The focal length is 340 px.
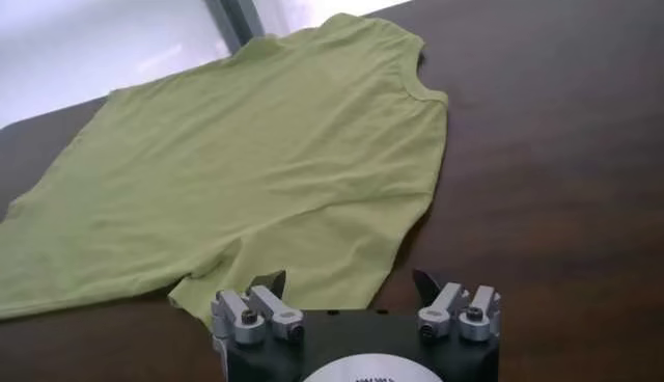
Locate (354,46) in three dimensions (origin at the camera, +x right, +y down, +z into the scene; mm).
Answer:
(28, -218, 492)

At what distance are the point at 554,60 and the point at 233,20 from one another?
63.5cm

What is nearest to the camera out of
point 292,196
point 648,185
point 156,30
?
point 648,185

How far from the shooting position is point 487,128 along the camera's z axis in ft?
1.042

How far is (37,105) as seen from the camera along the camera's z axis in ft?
2.701

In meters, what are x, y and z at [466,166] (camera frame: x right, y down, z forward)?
(0.113, -0.027, 0.294)

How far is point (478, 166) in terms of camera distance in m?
0.290

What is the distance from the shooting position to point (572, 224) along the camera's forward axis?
0.763 ft

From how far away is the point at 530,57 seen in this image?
0.371 metres

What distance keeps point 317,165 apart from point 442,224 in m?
0.140

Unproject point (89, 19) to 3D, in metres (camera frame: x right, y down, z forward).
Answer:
(-0.515, -0.374, 0.711)

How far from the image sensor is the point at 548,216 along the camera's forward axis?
0.242 metres

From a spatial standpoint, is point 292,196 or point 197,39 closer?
point 292,196

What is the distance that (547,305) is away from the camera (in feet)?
0.669

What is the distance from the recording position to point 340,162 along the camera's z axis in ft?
1.110

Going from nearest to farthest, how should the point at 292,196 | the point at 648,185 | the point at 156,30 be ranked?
1. the point at 648,185
2. the point at 292,196
3. the point at 156,30

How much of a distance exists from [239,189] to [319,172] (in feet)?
0.282

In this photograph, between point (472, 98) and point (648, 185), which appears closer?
point (648, 185)

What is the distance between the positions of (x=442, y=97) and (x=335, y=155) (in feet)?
0.426

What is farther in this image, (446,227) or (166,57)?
(166,57)

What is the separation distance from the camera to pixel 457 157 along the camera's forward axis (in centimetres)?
30.5

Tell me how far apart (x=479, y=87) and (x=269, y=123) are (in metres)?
0.243

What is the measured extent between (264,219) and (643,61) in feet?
1.256
